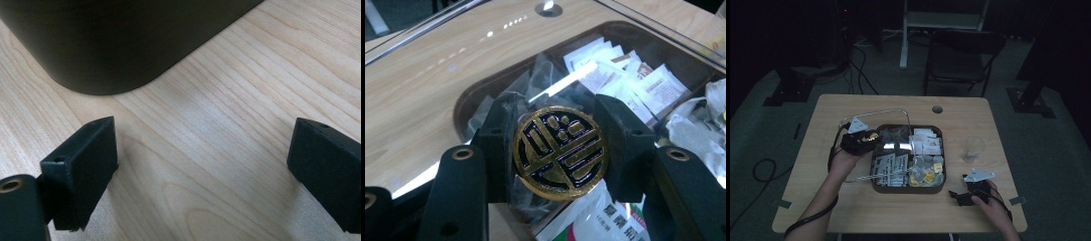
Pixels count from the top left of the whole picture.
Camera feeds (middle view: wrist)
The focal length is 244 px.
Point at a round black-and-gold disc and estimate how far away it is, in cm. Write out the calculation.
Position in the image: (559, 151)
Edges: (560, 107), (560, 200)
Size in the image = 200 - 107 = 93 px
Actual size ≈ 3.6 cm
Distance = focal length * actual size / size in the image = 244 * 3.6 / 93 = 9.4 cm
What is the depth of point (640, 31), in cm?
29.7
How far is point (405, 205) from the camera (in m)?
0.065
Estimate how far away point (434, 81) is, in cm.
31.0
